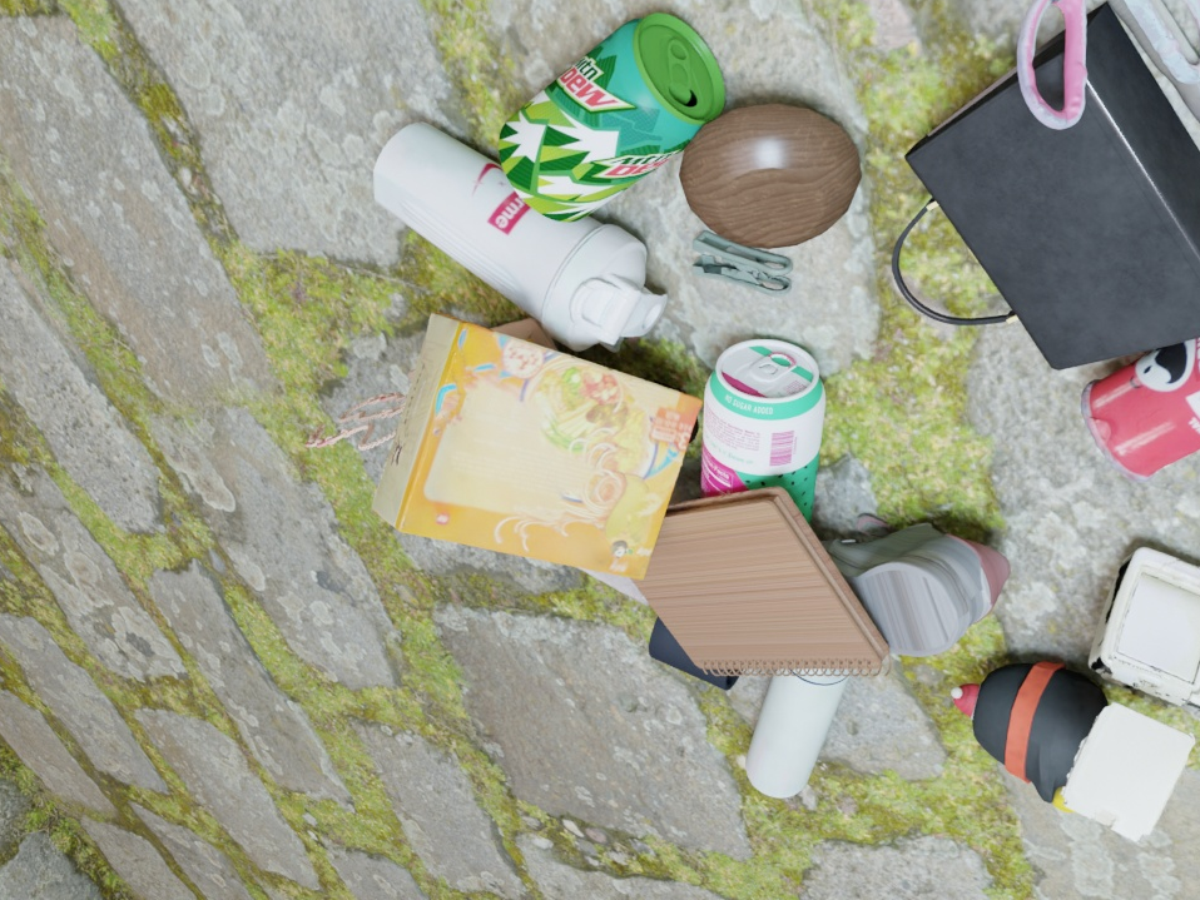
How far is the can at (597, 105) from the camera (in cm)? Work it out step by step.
Opposite edges: (518, 192), (708, 45)
Actual span ≈ 15.7 cm
Apparent span = √((708 - 518)² + (192 - 45)²) = 240 px
Focal length ≈ 1150 px
Depth = focal length × actual span / apparent span = 1150 × 15.7 / 240 = 75.2 cm
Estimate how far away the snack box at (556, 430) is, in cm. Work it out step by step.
Opposite edges: (401, 415), (669, 501)
Actual span ≈ 20.1 cm
Apparent span = √((669 - 401)² + (501 - 415)²) = 281 px
Depth = focal length × actual span / apparent span = 1150 × 20.1 / 281 = 82.3 cm
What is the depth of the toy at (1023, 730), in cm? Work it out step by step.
Opposite edges: (960, 687), (1080, 747)
Actual span ≈ 10.7 cm
Apparent span = √((1080 - 960)² + (747 - 687)²) = 134 px
Depth = focal length × actual span / apparent span = 1150 × 10.7 / 134 = 91.8 cm
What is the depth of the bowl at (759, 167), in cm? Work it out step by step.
Opposite edges: (679, 175), (861, 175)
Actual span ≈ 11.6 cm
Apparent span = 861 - 679 = 182 px
Depth = focal length × actual span / apparent span = 1150 × 11.6 / 182 = 73.3 cm
